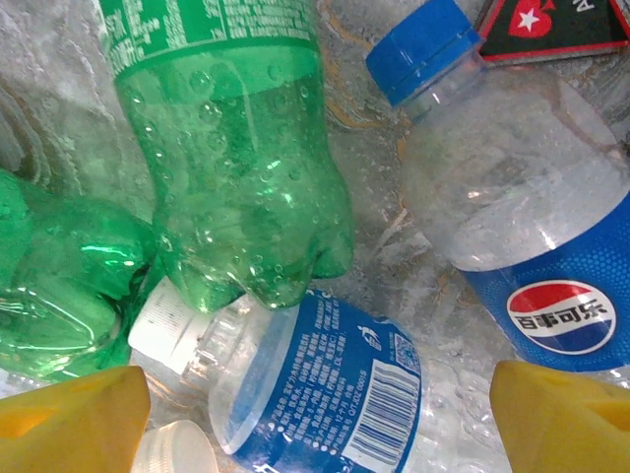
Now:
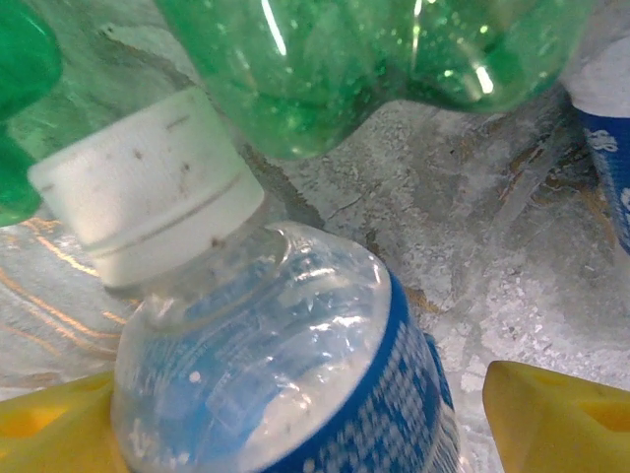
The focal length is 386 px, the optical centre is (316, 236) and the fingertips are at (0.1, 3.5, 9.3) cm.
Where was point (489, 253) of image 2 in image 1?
[434, 340]
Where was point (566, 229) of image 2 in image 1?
[490, 322]
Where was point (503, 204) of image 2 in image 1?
[437, 306]
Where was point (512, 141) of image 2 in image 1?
[434, 266]
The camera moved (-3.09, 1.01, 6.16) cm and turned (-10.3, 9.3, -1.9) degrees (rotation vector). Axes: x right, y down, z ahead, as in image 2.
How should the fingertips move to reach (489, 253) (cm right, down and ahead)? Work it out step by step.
In image 1: (434, 340)
Lens distortion: small
Without the rotation = (434, 340) rotated by (10.3, -9.3, 1.9) degrees = (363, 268)
Parallax in x = 363 - 489 = -126 px
Pixels from centre = 363 - 316 = 47 px
Depth = (focal length * move right - pixels from centre * move ahead) / parallax = (386 * (-3.09) - 47 * 6.16) / (-126) = (-1192.74 - 289.52) / (-126) = -1482.26 / (-126) = 11.8 cm
Right of the camera = (x - centre x) * depth / focal length = (489 - 316) * 11.8 / 386 = 5.3 cm
Down from the camera = (y - centre y) * depth / focal length = (253 - 236) * 11.8 / 386 = 0.5 cm
From the fingertips = (right, down, depth) - fingertips = (5.3, 0.5, 11.8) - (0.1, 3.5, 9.3) = (5.2, -3.0, 2.5) cm
Between the fingers? no
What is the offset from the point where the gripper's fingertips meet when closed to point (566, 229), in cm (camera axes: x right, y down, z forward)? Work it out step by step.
In image 1: (490, 322)
Lens distortion: small
Without the rotation = (490, 322) rotated by (10.3, -9.3, 1.9) degrees = (414, 253)
Parallax in x = 414 - 566 = -152 px
Pixels from centre = 414 - 316 = 98 px
Depth = (focal length * move right - pixels from centre * move ahead) / parallax = (386 * (-3.09) - 98 * 6.16) / (-152) = (-1192.74 - 603.68) / (-152) = -1796.42 / (-152) = 11.8 cm
Right of the camera = (x - centre x) * depth / focal length = (566 - 316) * 11.8 / 386 = 7.6 cm
Down from the camera = (y - centre y) * depth / focal length = (229 - 236) * 11.8 / 386 = -0.2 cm
From the fingertips = (right, down, depth) - fingertips = (7.6, -0.2, 11.8) - (0.1, 3.5, 9.3) = (7.5, -3.7, 2.5) cm
Between the fingers? no
